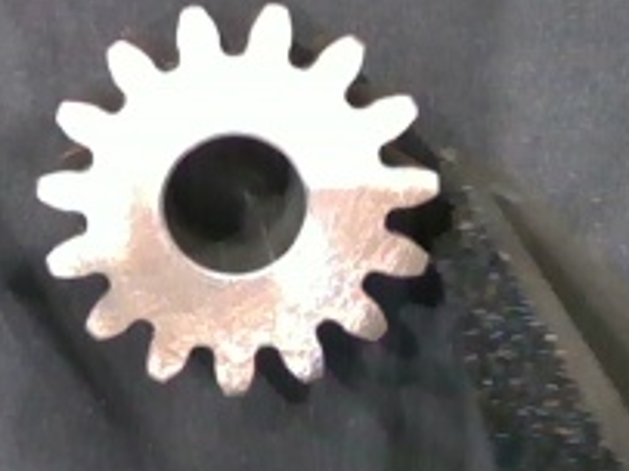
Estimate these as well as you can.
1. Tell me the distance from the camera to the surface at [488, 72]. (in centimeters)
13.1
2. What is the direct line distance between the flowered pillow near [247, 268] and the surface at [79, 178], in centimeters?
not in view
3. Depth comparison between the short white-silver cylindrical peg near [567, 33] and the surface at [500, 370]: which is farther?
no short white-silver cylindrical peg visible
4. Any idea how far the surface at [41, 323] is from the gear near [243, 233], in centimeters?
2.9
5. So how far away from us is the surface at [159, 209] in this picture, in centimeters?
11.1
